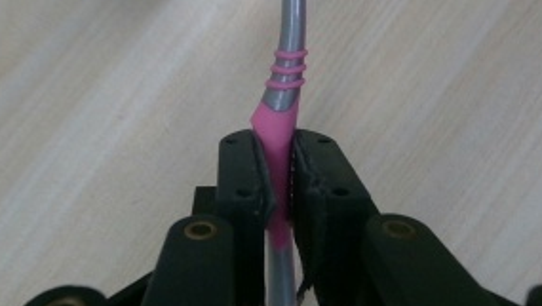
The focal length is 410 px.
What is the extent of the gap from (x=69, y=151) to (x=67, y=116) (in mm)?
12

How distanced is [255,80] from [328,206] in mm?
81

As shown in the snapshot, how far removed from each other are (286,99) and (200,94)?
0.056 meters

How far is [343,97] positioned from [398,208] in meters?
0.043

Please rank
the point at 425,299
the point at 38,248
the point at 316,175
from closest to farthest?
1. the point at 425,299
2. the point at 316,175
3. the point at 38,248

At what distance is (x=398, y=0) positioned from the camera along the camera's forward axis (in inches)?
5.84

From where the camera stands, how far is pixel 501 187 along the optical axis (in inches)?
5.88

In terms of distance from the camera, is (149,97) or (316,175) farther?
(149,97)

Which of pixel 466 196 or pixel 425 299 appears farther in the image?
pixel 466 196

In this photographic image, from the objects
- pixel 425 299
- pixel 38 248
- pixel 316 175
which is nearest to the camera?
pixel 425 299

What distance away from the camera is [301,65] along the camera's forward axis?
99mm

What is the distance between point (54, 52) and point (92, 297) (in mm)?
117

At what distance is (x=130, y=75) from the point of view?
0.476 ft

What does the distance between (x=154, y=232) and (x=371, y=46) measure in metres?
0.101

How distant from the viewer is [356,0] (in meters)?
0.148

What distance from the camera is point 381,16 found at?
14.8cm

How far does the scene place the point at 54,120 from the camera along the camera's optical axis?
14.4cm

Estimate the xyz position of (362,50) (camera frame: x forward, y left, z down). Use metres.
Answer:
(0.148, -0.032, -0.037)

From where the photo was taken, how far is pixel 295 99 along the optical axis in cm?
10.0

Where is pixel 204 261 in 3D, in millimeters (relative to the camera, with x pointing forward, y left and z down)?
(63, 10, 16)

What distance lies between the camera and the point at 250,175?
0.084 m

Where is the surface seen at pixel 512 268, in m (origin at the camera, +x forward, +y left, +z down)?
(0.149, -0.083, 0.040)
